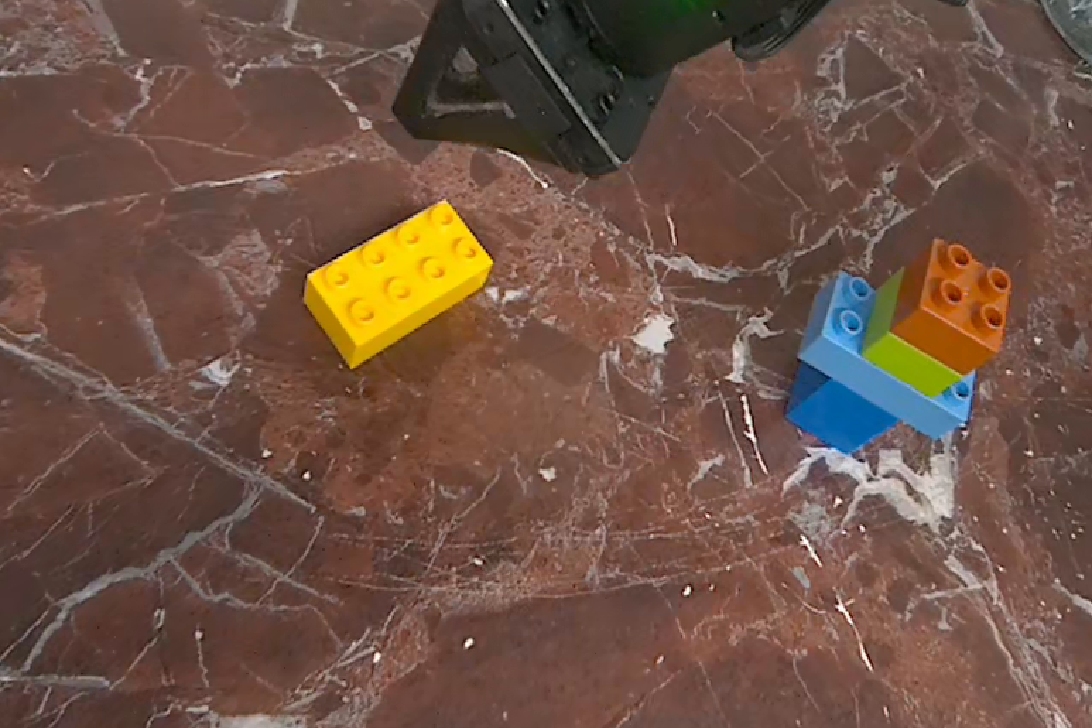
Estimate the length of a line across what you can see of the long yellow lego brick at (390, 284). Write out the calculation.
Actual span: about 6.6 cm
Opposite edges: (322, 328), (471, 233)
Apparent span = sqrt((471 - 322)^2 + (328 - 233)^2) = 177 px
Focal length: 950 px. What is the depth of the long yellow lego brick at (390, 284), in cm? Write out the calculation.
Distance = focal length * actual span / apparent span = 950 * 6.6 / 177 = 35.4 cm
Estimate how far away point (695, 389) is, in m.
0.40
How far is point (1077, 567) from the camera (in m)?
0.42
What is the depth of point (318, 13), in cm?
42.3
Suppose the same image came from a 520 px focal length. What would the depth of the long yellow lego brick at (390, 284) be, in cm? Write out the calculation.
Distance = focal length * actual span / apparent span = 520 * 6.6 / 177 = 19.4 cm
